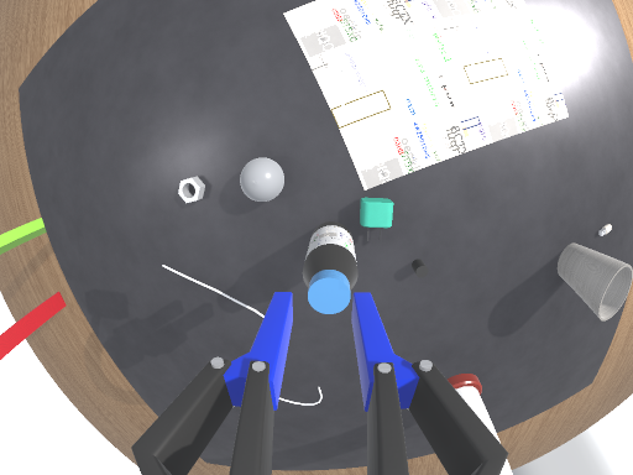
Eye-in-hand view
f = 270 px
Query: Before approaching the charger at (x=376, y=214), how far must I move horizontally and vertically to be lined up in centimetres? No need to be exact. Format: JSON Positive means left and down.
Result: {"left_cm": -5, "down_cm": -2}
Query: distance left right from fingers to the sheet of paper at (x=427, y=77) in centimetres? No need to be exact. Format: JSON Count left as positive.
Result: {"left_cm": -11}
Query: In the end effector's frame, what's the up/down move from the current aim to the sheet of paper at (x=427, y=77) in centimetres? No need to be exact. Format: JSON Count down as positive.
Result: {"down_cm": -16}
